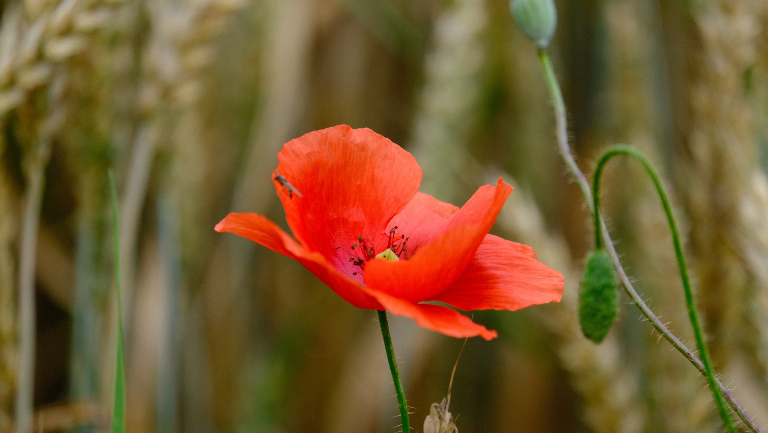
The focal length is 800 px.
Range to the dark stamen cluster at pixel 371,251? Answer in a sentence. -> It's about 18.0 cm away.
